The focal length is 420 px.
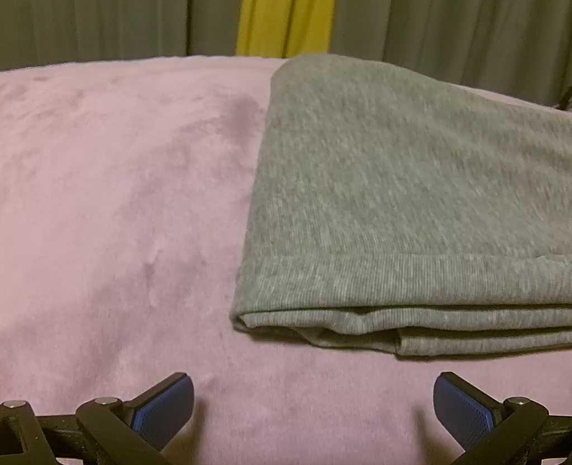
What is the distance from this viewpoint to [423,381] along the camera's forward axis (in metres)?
0.189

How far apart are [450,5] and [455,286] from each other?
1183 mm

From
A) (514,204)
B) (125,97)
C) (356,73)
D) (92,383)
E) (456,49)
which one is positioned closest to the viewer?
(92,383)

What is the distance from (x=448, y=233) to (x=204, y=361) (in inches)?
5.51

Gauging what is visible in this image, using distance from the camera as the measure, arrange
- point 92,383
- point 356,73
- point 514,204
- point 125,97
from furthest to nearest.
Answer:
point 125,97 > point 356,73 > point 514,204 > point 92,383

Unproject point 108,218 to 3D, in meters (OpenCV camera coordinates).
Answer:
(-0.113, -0.011, 0.251)

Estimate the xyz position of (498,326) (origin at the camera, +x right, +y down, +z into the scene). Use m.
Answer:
(0.106, 0.046, 0.186)

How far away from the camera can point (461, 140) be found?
0.869 ft

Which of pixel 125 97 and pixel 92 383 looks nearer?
pixel 92 383

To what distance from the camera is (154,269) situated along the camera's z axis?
0.223 metres

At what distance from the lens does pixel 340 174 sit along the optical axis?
0.778 feet

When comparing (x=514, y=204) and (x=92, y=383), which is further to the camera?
(x=514, y=204)

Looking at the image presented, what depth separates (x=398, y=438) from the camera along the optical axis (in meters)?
0.166

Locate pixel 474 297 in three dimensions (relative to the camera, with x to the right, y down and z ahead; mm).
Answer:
(87, 29, 179)

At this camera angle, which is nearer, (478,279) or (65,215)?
(478,279)

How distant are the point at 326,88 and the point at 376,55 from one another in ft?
3.159

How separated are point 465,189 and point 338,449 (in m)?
0.173

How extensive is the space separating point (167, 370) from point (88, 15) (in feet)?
4.036

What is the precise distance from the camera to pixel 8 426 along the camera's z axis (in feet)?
0.239

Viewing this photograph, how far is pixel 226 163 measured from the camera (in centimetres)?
29.9

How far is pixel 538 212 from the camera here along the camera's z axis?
23.4cm

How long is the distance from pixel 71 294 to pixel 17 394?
0.063 m

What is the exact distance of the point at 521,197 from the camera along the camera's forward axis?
0.243 metres
